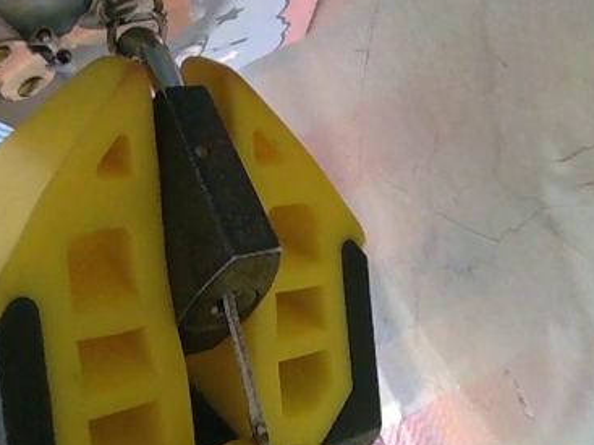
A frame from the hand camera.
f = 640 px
Q1. farther from camera: pixel (287, 371) than pixel (479, 360)? Yes or no?
A1. No.

Q2. Nearer to camera: pixel (348, 183), or pixel (345, 353)?
A2. Pixel (345, 353).

Q3. What depth does the camera see pixel (517, 5) at?
A3. 8.3 cm.

Q4. Does pixel (70, 41) fall at a range of less than 20 cm from the camera? Yes or no?
A4. Yes.

Q5. How far is pixel (154, 36) from me, looking through this camera?
A5. 10.0 cm.

